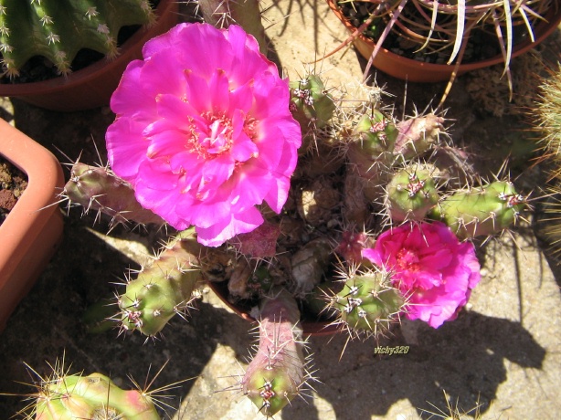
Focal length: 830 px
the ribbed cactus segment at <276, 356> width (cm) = 2
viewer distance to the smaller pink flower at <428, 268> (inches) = 16
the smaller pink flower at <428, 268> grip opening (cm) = 5
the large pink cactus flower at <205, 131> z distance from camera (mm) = 347
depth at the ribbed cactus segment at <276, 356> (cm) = 37
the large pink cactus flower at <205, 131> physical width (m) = 0.09
